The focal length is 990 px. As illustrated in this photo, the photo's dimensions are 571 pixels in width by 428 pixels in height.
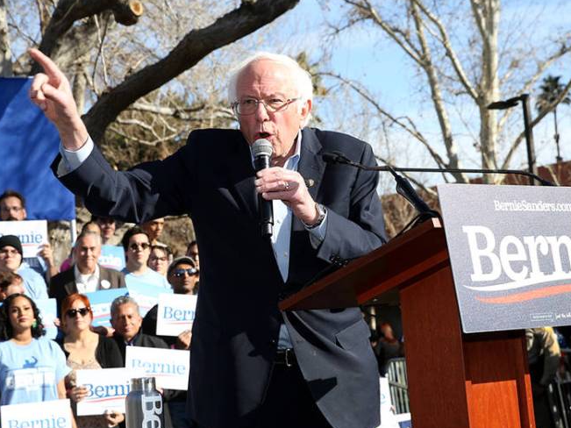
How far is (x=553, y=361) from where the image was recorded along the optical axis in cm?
1022

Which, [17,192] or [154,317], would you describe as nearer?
[154,317]

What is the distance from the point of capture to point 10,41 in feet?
50.6

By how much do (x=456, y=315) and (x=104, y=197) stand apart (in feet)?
3.71

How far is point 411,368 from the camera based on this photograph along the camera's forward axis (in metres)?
3.13

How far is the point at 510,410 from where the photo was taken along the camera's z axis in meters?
3.02

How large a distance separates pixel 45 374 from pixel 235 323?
4.26m

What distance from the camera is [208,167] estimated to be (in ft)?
11.0

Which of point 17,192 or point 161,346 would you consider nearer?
point 161,346

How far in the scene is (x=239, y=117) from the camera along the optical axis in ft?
11.0

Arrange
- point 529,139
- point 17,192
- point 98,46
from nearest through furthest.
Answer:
point 17,192 → point 98,46 → point 529,139

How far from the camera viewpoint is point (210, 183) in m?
3.32

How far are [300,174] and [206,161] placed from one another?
516 mm

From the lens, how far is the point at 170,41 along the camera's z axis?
18.4 m

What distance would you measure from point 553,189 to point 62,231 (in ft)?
38.1

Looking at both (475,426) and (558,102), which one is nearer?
(475,426)

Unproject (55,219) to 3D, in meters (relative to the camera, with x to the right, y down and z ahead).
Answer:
(-2.60, 0.07, 11.17)

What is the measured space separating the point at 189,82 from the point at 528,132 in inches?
350

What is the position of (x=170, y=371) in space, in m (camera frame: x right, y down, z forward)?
(-0.88, 1.20, 7.59)

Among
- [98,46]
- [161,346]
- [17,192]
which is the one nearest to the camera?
[161,346]

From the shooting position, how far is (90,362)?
7.70 meters

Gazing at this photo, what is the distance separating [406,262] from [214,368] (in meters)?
0.69

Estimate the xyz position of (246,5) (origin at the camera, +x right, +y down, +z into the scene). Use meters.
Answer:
(-0.50, -2.63, 12.51)
